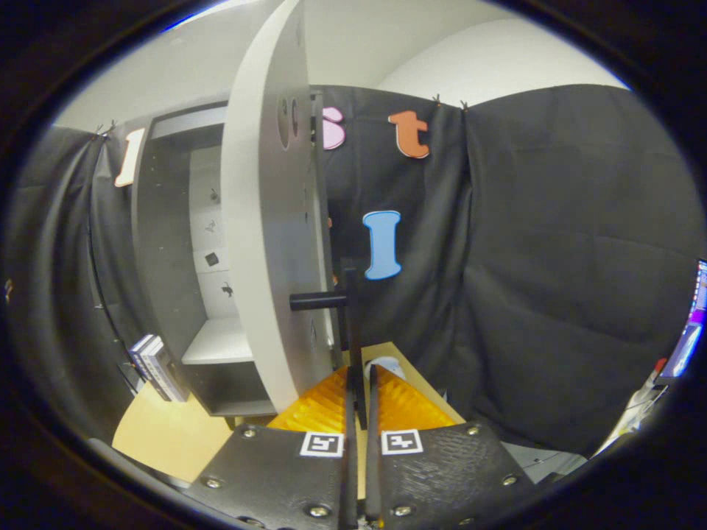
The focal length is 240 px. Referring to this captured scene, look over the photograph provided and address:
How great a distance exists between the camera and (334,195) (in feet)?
2.761

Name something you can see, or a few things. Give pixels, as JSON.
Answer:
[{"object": "monitor", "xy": [693, 324]}, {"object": "inner shelf", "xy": [220, 342]}, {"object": "dark bar handle", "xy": [349, 324]}, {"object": "light wooden table", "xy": [170, 434]}]

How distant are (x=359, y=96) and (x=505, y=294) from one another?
1.078 metres

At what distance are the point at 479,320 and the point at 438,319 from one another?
19.0 centimetres

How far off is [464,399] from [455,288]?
81.3 centimetres

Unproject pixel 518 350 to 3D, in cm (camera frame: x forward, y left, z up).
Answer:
(75.7, -67.2, -39.5)

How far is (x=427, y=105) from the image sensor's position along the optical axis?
77.4cm

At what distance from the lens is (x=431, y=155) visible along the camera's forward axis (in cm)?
84.4

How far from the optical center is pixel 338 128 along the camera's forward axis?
765 mm

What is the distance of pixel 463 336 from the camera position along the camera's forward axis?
106.3cm

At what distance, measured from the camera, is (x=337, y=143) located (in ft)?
2.574

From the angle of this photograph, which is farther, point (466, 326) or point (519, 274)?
point (466, 326)

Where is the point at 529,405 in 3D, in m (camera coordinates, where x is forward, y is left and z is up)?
(0.661, -0.770, -0.702)

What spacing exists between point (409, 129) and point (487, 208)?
0.475 metres

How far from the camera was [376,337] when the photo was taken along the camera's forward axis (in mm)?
1021

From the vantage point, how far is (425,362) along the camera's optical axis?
1.118 m

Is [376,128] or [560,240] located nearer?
[560,240]

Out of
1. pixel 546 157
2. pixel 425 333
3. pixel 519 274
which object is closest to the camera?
pixel 546 157
